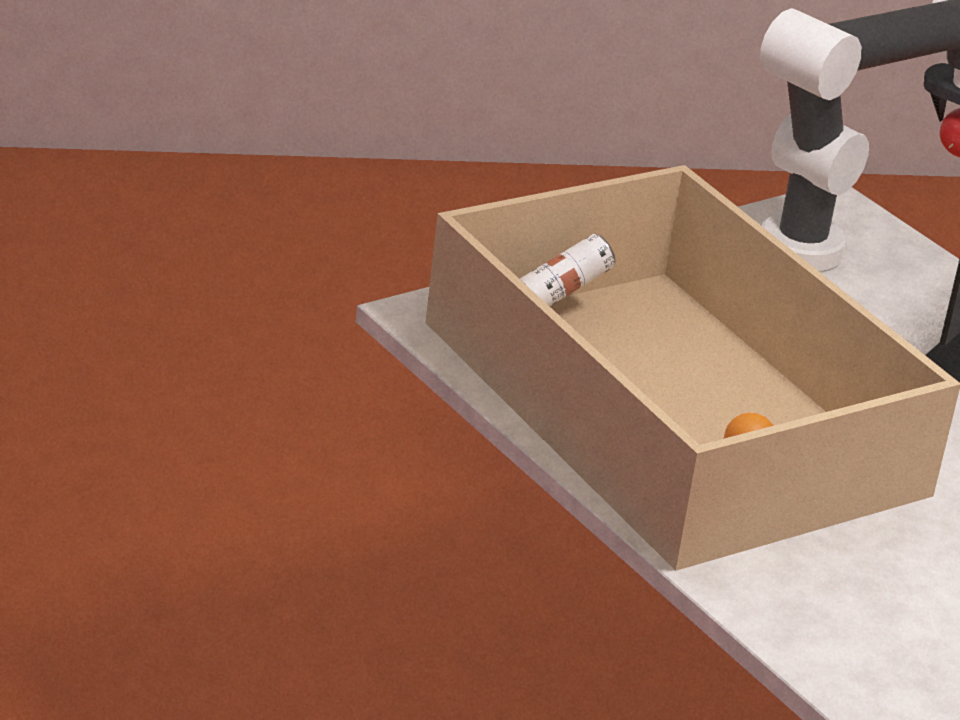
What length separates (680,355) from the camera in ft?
11.423

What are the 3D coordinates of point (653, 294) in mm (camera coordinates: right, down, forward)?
(243, -92, 3613)

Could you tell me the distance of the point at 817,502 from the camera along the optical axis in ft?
10.319

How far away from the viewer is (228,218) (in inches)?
218.81

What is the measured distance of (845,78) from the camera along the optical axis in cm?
353.9

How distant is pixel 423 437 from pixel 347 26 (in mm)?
1175

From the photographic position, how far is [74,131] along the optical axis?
5725 millimetres

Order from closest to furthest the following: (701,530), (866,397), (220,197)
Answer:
(701,530)
(866,397)
(220,197)

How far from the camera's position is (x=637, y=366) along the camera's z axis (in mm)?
3446

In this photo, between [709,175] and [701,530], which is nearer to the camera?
[701,530]

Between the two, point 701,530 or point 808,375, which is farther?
point 808,375

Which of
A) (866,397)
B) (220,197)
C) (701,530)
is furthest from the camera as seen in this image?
(220,197)

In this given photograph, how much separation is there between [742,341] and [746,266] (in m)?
0.109

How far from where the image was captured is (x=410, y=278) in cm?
542.5

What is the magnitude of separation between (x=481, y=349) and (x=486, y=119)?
2536 millimetres

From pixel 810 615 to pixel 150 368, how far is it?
7.442 ft

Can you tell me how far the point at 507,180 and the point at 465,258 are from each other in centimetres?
250.1

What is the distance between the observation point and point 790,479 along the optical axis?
3.095m

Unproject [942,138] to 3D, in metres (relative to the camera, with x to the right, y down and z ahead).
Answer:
(0.714, -0.342, 3.982)

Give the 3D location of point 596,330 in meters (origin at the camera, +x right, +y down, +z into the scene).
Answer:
(0.159, -0.040, 3.514)

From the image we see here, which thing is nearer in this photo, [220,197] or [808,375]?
[808,375]

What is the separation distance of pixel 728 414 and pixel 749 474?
0.327 metres

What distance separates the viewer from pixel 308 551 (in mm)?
4577
